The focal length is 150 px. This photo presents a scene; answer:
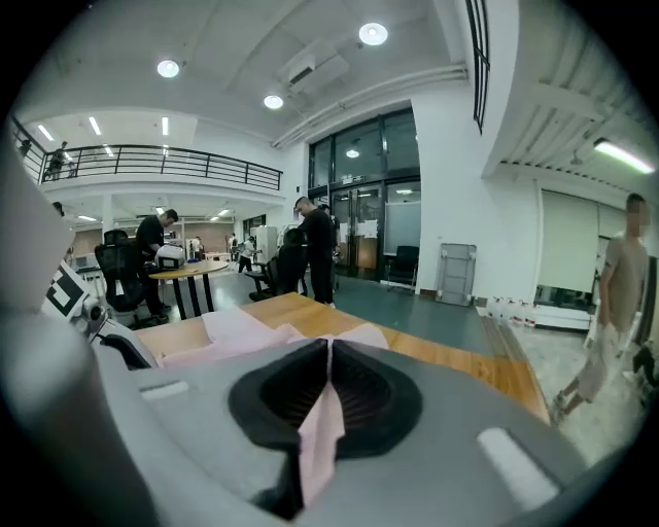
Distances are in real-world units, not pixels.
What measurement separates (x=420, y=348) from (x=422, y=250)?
9.787 ft

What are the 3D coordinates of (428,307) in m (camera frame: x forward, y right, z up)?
(2.366, 1.682, -0.746)

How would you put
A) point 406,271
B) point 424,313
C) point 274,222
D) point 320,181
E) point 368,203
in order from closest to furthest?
point 424,313 → point 406,271 → point 368,203 → point 320,181 → point 274,222

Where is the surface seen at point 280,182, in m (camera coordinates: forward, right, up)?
(5.511, -1.977, 3.186)

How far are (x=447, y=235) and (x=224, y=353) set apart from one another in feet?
11.100

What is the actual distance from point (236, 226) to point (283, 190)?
274.0 centimetres

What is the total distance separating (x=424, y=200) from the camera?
2708 mm

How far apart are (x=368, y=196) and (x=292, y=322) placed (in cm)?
396.0

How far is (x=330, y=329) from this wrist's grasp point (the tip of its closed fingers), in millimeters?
419

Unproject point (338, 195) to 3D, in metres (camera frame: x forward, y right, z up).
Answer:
(4.346, 0.210, 2.034)

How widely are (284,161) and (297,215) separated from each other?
2.478m

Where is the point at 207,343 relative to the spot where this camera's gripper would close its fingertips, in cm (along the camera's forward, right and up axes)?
(24.9, -35.8, -18.1)

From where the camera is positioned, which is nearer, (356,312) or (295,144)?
(356,312)

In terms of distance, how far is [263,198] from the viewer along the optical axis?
4.912 meters

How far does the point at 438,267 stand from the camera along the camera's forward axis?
8.729 ft

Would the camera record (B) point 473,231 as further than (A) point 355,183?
No

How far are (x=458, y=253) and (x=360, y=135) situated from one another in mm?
4056

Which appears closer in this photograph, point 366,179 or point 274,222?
point 366,179

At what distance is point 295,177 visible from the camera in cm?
499.8

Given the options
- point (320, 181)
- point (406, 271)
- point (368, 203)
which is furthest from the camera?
point (320, 181)

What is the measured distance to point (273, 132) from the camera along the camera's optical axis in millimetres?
4639

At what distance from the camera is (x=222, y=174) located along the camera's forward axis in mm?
3817

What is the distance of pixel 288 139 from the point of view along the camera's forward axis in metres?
4.619

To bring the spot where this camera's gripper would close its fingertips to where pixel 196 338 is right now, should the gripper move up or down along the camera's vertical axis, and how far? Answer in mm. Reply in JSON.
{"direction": "down", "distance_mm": 179}

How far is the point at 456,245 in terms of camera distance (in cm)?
237.3

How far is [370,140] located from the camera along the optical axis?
139.56 inches

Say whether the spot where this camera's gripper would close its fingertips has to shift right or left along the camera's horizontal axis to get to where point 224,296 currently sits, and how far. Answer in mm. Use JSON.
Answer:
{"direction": "left", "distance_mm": 2137}
